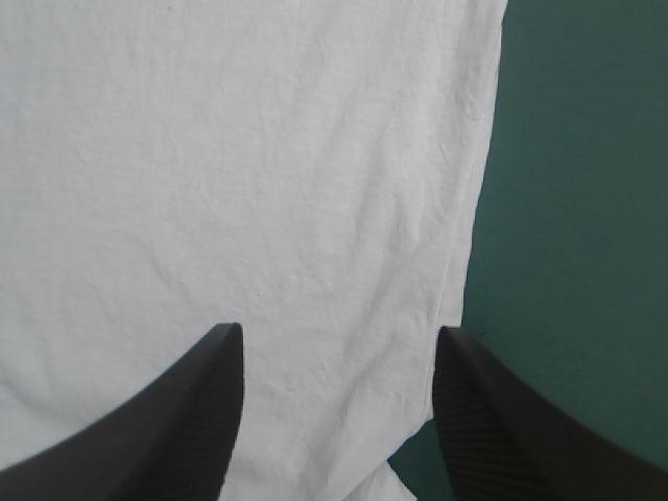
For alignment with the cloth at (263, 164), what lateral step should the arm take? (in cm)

left by 4 cm

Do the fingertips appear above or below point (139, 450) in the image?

above

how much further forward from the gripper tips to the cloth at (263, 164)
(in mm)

200 mm

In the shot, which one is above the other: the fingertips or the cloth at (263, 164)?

the cloth at (263, 164)

